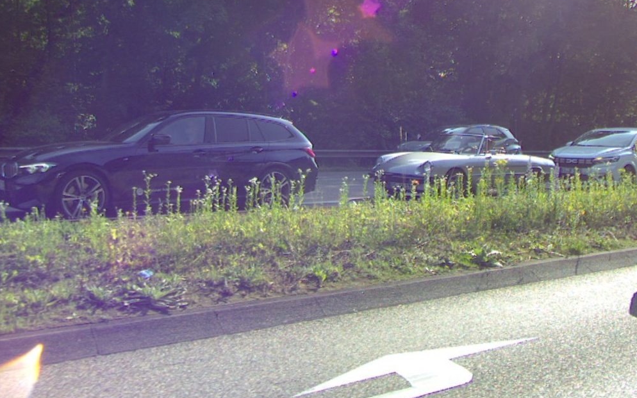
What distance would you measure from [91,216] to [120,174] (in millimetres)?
1275

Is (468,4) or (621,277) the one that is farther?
(468,4)

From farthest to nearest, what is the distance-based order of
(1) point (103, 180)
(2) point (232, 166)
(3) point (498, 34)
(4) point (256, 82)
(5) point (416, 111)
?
(3) point (498, 34), (5) point (416, 111), (4) point (256, 82), (2) point (232, 166), (1) point (103, 180)

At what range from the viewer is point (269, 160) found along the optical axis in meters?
9.48

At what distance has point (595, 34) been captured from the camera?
32.0 meters

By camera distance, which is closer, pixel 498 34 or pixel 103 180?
pixel 103 180

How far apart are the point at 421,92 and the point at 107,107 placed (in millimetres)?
15699

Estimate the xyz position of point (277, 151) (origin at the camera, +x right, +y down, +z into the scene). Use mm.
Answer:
(-615, -664, 9226)

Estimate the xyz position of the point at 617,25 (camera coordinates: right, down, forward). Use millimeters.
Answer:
(14146, -7967, 31180)

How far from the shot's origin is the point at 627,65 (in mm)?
39978

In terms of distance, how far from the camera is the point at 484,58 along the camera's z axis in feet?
106

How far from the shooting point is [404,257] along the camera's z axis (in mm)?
6889

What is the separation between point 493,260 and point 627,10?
33.8 meters

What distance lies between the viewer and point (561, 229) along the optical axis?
906 centimetres

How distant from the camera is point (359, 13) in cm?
2656

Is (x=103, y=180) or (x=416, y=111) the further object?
(x=416, y=111)

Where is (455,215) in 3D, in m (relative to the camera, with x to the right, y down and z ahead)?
(1.80, 0.19, 8.75)

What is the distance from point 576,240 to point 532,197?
1.53 metres

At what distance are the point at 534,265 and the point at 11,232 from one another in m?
5.60

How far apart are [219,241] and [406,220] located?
104 inches

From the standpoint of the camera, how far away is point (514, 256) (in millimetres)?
7669

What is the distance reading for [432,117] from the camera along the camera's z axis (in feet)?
99.4

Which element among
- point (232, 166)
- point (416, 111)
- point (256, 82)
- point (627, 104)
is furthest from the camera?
point (627, 104)
